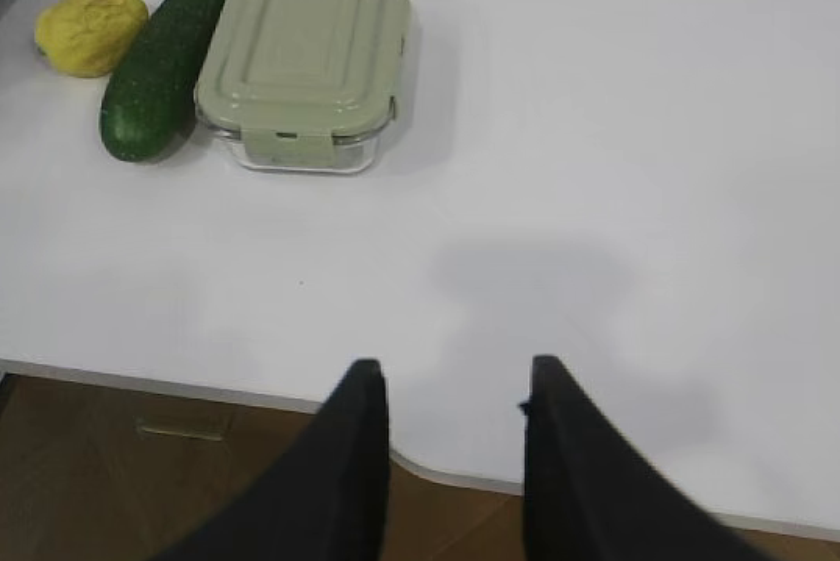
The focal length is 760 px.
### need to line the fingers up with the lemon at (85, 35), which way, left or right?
left

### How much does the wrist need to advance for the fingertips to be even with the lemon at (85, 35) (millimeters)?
388 millimeters

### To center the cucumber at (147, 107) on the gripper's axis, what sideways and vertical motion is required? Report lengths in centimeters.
left 16.6 centimeters; down 3.3 centimeters

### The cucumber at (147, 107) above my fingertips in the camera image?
yes

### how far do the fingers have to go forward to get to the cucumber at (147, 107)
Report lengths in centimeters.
33.3 centimeters

